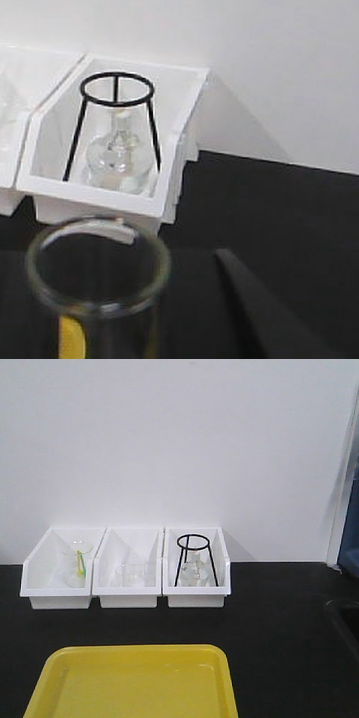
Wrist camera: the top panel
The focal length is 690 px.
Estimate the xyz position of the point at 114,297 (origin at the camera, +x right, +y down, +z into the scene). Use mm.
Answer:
(-9, 16, 97)

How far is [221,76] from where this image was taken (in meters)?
0.826

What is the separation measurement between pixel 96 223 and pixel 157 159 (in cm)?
63.9

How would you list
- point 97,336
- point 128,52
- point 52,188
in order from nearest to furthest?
1. point 97,336
2. point 52,188
3. point 128,52

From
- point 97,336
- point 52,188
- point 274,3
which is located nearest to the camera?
point 97,336

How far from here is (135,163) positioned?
2.482ft

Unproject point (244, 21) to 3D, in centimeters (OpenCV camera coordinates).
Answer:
(7.4, -18.0, 78.6)

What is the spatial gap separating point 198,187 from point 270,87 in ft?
0.478

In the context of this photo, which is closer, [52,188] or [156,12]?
[52,188]

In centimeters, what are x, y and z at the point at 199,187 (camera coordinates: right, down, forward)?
(2.3, 0.9, 80.7)

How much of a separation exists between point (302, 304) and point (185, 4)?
35.5cm

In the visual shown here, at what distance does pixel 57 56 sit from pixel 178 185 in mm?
249

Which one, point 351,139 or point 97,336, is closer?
point 97,336

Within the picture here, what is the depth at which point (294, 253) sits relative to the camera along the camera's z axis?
71.7cm

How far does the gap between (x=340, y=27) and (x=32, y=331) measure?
73.0 centimetres

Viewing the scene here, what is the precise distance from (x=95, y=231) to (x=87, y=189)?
568 millimetres

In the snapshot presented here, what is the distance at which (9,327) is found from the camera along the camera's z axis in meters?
0.091

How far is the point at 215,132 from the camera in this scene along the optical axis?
34.13 inches

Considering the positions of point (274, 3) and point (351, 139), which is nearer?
point (274, 3)

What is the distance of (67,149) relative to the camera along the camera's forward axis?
0.744m

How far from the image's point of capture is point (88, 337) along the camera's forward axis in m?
0.089

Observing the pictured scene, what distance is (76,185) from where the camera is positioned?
2.199 ft

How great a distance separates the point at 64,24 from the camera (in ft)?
2.729
